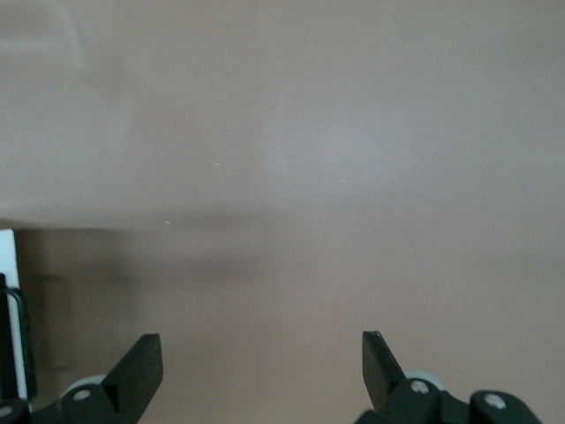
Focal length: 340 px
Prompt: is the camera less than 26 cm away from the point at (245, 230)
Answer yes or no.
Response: no

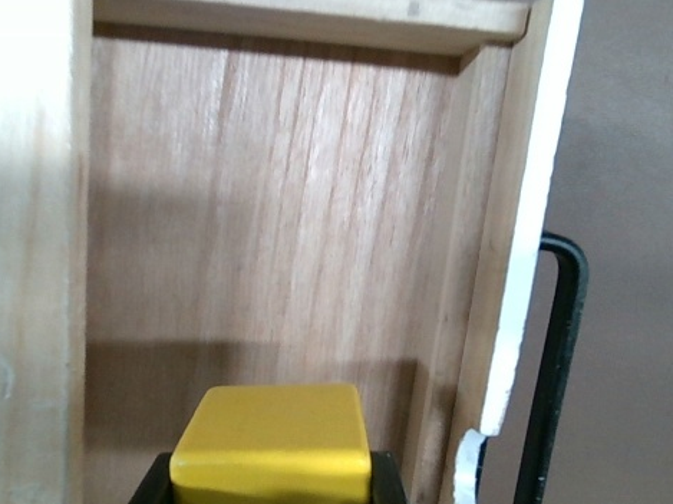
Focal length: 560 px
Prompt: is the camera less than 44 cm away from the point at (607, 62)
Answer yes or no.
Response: yes

